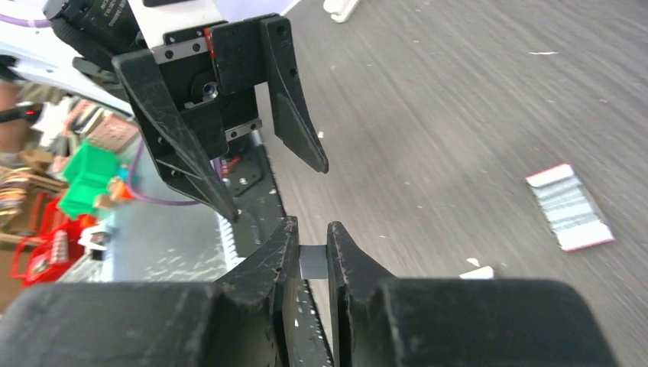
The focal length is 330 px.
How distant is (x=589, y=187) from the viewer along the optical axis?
0.974 ft

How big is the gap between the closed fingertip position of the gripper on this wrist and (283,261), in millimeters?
56

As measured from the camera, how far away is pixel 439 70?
424 millimetres

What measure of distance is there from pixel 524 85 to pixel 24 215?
3.645m

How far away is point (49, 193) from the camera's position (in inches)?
116.73

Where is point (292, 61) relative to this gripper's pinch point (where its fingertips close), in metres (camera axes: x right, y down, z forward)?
(-0.019, -0.116, 0.107)

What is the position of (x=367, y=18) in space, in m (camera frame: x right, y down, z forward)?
(0.076, -0.272, 0.529)

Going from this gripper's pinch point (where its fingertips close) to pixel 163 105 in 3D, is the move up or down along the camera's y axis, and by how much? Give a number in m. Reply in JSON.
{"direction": "up", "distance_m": 0.070}

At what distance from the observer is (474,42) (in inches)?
16.06

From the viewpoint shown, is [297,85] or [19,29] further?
[19,29]

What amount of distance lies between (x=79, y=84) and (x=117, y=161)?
17.89 inches

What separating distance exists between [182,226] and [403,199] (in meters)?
0.433

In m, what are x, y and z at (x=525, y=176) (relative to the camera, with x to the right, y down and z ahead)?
(0.206, -0.011, 0.329)

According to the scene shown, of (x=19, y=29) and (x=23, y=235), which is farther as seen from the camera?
(x=23, y=235)

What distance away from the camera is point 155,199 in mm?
716

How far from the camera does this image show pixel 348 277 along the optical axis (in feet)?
0.266

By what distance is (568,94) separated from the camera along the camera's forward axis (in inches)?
13.02

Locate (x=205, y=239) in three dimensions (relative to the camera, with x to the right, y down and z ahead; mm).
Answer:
(-198, 91, 574)

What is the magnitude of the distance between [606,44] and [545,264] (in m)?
0.229

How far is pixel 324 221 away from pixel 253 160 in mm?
190

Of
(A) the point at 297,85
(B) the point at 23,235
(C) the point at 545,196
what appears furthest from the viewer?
(B) the point at 23,235

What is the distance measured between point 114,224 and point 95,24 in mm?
667

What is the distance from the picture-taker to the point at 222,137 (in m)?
0.273

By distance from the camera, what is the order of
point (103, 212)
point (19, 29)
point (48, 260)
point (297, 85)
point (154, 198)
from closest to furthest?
point (297, 85) → point (19, 29) → point (154, 198) → point (103, 212) → point (48, 260)

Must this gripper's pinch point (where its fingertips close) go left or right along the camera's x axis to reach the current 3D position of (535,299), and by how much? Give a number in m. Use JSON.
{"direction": "right", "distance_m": 0.024}

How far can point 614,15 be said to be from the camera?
0.330 m

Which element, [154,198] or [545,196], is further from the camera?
[154,198]
